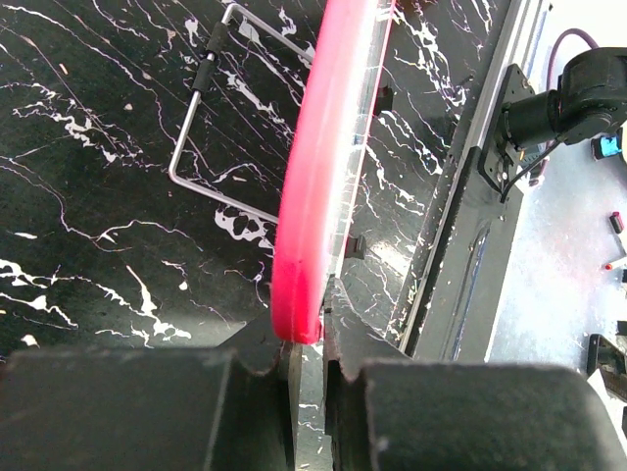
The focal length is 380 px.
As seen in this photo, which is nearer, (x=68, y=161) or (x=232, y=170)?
(x=68, y=161)

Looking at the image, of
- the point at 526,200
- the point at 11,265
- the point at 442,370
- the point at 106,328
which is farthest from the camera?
the point at 526,200

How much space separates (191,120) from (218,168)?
0.127ft

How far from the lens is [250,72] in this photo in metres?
0.31

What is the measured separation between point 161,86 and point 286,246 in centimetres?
24.5

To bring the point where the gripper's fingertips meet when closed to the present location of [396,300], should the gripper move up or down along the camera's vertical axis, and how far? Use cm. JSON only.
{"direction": "down", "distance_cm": 4.2}

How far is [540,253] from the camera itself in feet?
1.83

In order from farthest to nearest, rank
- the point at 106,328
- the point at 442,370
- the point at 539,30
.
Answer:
the point at 539,30 → the point at 106,328 → the point at 442,370

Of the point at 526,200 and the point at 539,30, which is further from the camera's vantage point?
the point at 539,30

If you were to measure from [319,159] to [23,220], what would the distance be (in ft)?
0.73

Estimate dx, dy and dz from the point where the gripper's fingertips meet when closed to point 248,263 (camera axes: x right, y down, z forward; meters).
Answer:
(-0.049, -0.001, 0.145)

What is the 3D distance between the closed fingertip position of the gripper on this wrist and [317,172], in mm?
86

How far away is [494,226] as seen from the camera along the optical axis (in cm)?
48.9

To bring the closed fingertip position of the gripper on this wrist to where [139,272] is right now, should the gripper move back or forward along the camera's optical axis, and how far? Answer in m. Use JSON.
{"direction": "forward", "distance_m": 0.100}

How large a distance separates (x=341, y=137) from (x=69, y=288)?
0.731 ft

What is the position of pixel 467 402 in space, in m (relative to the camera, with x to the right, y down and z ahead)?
(0.013, 0.014, 0.032)

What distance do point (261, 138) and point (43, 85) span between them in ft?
0.48

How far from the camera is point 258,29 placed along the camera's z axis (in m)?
0.32

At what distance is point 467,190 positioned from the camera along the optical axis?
46.2 cm

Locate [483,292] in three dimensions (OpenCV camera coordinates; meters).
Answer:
(0.206, 0.066, 0.465)

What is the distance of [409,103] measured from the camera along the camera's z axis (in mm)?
419

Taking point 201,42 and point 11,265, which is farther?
point 201,42

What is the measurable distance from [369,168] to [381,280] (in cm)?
11.0

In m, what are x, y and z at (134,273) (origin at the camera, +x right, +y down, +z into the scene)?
(-0.117, 0.022, 0.248)

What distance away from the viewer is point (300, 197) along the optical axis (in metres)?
0.07

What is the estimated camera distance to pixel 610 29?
694 millimetres

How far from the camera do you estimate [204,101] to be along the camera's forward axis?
285 millimetres
